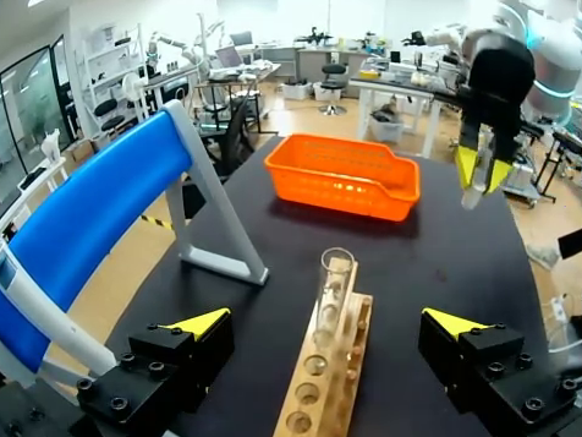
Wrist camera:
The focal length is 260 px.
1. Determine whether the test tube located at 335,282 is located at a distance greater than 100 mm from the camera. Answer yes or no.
yes
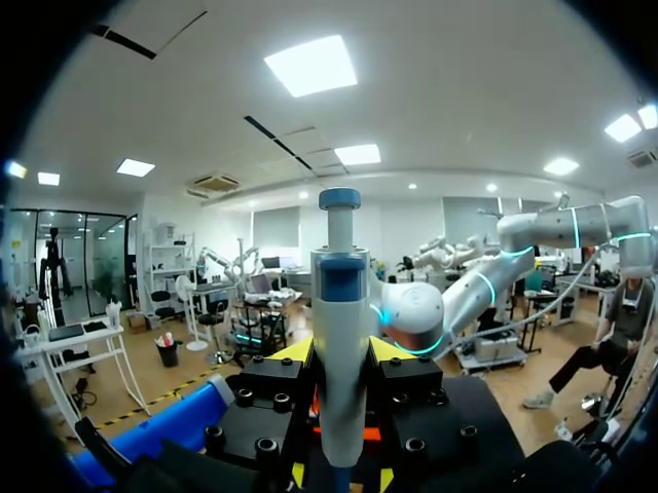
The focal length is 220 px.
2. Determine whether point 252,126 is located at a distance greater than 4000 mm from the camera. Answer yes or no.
no
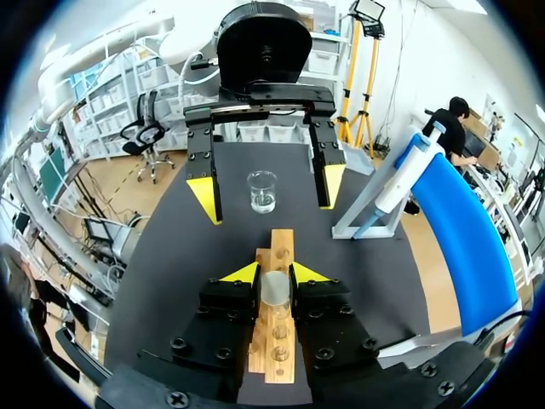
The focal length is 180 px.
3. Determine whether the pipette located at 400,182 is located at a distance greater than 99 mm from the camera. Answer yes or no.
yes
